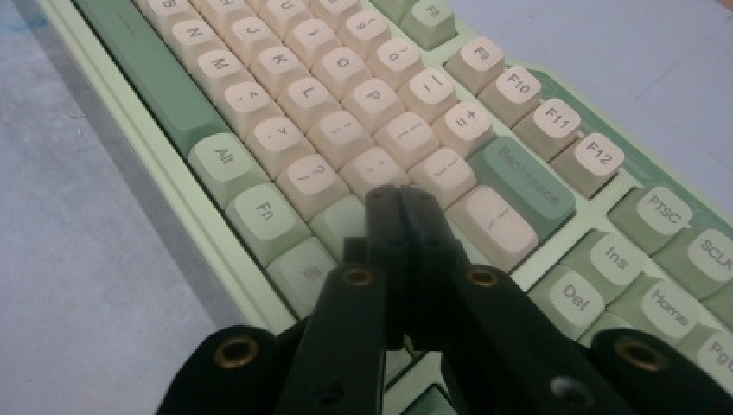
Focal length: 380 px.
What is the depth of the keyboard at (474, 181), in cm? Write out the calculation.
Real size ≈ 21.1 cm
Opposite edges: (127, 136), (722, 214)
Size in pixels = √((722 − 127)² + (214 − 136)²) = 600 px
Distance from the camera = focal length × real size / size in pixels = 380 × 21.1 / 600 = 13.4 cm
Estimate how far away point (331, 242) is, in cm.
11.2
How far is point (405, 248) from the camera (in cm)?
7.8
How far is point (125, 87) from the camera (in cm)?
13.4
